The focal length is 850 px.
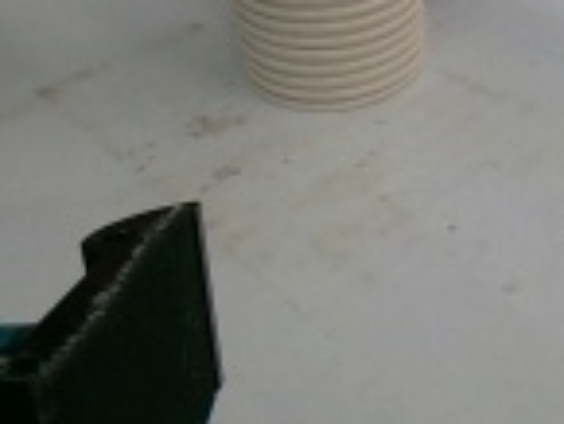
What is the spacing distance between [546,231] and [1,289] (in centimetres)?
16.7

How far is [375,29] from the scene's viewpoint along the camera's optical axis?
308 millimetres

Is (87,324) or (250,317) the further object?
(250,317)

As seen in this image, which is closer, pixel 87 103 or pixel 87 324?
pixel 87 324

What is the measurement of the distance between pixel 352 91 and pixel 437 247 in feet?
0.275

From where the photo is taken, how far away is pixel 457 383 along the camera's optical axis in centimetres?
21.8

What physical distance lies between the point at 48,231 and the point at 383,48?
0.131 m

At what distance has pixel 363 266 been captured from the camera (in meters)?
0.257

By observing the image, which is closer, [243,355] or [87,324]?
[87,324]

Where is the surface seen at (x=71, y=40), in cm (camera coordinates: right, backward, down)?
(-8.5, -39.0, -7.1)

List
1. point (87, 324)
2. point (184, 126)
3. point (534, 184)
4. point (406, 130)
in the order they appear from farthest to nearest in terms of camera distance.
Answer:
point (184, 126) > point (406, 130) > point (534, 184) > point (87, 324)

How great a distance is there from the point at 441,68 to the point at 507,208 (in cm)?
8.9

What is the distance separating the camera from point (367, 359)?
0.229 meters

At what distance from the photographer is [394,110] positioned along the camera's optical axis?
31.9 centimetres

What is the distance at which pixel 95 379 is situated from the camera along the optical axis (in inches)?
3.27

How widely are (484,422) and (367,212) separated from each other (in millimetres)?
91

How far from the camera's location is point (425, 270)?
0.252 m

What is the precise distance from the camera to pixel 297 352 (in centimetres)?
23.5

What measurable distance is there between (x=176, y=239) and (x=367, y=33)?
21.6cm

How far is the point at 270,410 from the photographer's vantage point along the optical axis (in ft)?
0.727

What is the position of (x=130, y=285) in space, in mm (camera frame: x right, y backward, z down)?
(-15, -93, 8)

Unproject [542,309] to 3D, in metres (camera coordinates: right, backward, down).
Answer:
(0.074, -0.232, 0.027)

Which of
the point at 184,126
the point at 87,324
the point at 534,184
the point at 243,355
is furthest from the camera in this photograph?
the point at 184,126
